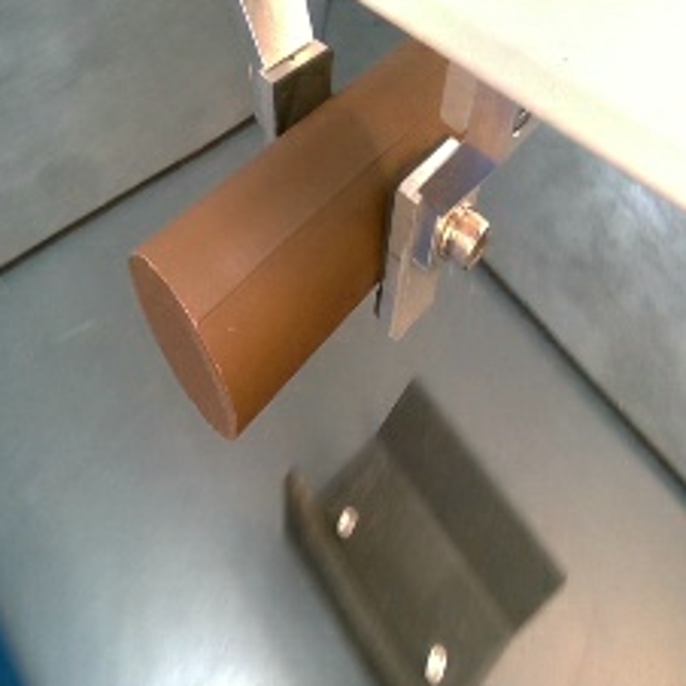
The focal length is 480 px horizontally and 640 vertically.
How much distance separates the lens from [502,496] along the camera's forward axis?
279mm

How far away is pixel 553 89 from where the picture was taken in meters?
0.068

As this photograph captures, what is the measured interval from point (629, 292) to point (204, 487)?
1.009 ft

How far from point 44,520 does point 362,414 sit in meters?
0.209

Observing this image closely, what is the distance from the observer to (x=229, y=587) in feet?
0.909

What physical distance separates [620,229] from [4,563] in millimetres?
434

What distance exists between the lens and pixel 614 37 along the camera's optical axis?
6.4 centimetres

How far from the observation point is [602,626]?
0.957 feet

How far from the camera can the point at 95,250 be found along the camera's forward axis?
14.40 inches

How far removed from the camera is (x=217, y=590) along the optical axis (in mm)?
275

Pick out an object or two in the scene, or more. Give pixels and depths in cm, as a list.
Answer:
- dark fixture [423, 578]: 28.4 cm

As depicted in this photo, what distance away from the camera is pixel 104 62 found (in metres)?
0.362

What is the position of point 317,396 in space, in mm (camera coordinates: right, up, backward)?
(-19, -28, -335)

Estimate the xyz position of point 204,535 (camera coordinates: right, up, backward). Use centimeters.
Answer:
(-8.5, -8.9, -28.7)

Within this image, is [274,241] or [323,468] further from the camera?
[323,468]

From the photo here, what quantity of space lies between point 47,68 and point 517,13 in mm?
387

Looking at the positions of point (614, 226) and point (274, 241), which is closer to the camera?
point (274, 241)

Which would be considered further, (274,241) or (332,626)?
(332,626)
